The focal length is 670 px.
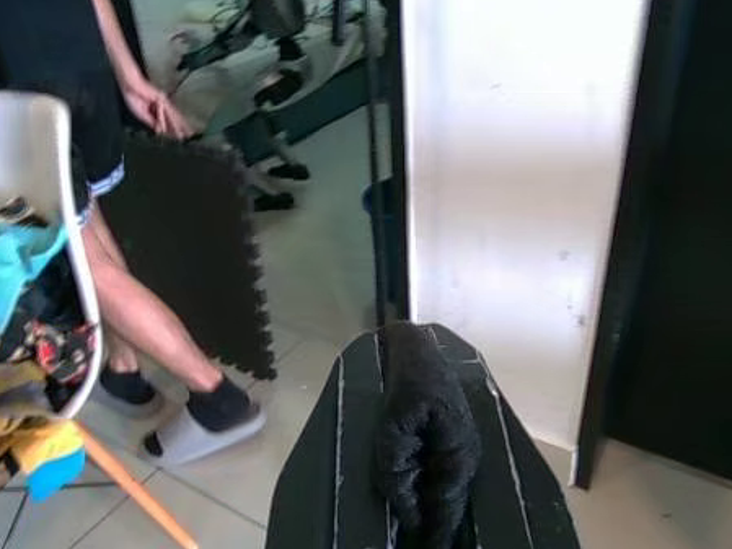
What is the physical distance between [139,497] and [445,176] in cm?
73.8

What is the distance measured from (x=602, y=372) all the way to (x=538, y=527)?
1119 mm

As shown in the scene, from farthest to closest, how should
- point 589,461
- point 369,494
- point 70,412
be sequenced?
point 589,461 → point 70,412 → point 369,494

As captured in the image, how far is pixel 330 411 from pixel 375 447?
0.036 ft

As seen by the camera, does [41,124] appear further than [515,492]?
Yes

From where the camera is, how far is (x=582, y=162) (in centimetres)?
93.4

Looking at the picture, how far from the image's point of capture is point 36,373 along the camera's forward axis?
2.704 ft

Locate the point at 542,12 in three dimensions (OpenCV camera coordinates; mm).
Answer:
(233, -348, 871)

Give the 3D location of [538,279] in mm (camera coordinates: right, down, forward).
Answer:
(274, 7, 1060)

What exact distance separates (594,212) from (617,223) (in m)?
0.043

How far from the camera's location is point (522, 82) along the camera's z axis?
0.928 metres

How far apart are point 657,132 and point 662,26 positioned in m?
0.147

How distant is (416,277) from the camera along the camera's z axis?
47.49 inches

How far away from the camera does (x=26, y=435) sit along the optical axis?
842mm

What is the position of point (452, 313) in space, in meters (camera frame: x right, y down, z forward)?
(0.154, 0.070, 1.198)

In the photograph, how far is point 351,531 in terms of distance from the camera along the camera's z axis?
67mm

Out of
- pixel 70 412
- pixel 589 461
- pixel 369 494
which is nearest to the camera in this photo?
pixel 369 494

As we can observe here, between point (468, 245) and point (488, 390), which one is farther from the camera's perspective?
point (468, 245)

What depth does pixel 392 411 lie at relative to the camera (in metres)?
0.071

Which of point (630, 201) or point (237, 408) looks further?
point (237, 408)

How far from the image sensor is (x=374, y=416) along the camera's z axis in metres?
0.077

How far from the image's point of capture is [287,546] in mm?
71

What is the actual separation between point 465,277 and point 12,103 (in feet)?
2.475
